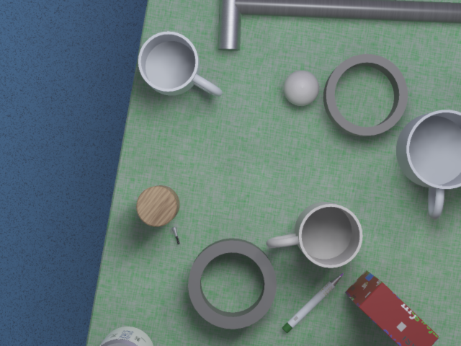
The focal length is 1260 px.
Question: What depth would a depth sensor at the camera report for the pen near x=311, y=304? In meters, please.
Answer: 1.52 metres.

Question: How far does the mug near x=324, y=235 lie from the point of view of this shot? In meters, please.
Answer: 1.53 metres.

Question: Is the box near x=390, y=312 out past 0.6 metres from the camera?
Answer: Yes.

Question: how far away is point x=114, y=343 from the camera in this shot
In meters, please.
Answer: 1.41 metres.

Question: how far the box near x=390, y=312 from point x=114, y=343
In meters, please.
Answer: 0.31 metres.

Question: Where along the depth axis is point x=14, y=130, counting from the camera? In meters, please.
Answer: 2.25 metres.

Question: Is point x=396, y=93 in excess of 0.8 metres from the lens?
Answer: Yes.

